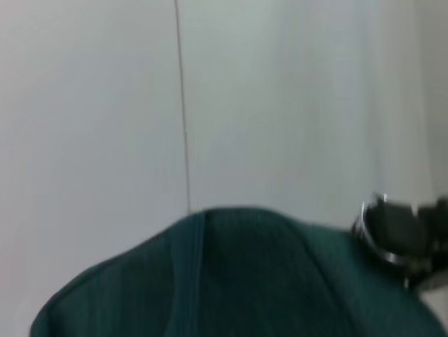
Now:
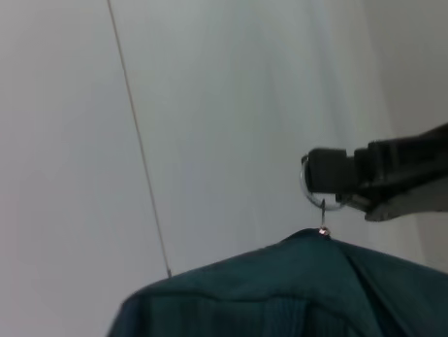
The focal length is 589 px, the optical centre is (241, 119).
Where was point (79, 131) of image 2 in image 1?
[133, 126]
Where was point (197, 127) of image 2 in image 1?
[241, 139]
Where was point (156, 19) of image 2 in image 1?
[217, 32]
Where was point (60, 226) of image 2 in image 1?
[104, 211]
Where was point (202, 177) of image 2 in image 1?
[239, 187]
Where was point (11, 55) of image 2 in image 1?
[83, 48]
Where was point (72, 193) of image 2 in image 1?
[119, 182]
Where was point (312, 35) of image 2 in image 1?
[364, 67]
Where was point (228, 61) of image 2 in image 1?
[279, 81]
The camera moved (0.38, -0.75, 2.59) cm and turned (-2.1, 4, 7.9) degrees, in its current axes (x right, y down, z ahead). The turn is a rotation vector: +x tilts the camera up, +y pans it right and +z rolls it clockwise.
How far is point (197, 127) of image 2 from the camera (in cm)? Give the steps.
In image 1: (241, 139)
Lens distortion: small
Corrected for the turn = (241, 139) rotated by (2.1, -4, -7.9) degrees = (201, 120)
Shift in y = 120 − 127 = -7 px, too small to triangulate
Estimated depth ≈ 70.4 cm
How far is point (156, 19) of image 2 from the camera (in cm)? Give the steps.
In image 1: (217, 32)
Lens distortion: small
Corrected for the turn = (217, 32) rotated by (2.1, -4, -7.9) degrees = (162, 16)
Shift in x = 162 − 156 = 6 px, too small to triangulate
Estimated depth ≈ 67.8 cm
